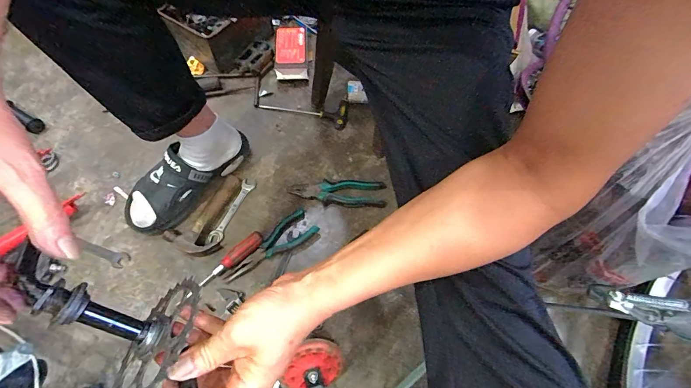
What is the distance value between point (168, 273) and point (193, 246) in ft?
0.252

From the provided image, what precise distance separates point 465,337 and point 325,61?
0.546 meters

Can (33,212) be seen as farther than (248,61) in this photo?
No

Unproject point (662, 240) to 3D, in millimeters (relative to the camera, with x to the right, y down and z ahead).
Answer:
(345, 51, 368)

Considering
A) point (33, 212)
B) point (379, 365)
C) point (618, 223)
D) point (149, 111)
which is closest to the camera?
point (33, 212)

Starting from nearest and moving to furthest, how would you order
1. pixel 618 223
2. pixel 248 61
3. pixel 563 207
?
pixel 563 207 < pixel 618 223 < pixel 248 61

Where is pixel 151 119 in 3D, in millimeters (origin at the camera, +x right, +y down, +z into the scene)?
(-285, -109, 499)

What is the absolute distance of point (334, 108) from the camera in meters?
0.819

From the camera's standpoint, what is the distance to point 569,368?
1.071ft

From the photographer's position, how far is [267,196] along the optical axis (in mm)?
703

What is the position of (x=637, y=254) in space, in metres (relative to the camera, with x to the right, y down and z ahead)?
(0.337, 0.070, 0.390)

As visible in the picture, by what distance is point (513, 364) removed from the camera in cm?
32.5

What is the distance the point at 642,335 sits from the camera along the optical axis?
562mm

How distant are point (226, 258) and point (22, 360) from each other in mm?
286

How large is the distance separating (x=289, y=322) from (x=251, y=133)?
570 millimetres

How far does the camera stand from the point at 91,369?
0.555m

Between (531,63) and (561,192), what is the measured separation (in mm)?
680

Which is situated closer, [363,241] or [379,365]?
[363,241]

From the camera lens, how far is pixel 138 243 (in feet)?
2.103

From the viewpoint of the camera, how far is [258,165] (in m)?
0.729

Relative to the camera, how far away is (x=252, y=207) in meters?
0.694

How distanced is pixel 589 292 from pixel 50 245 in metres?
0.601

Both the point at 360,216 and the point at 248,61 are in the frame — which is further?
the point at 248,61
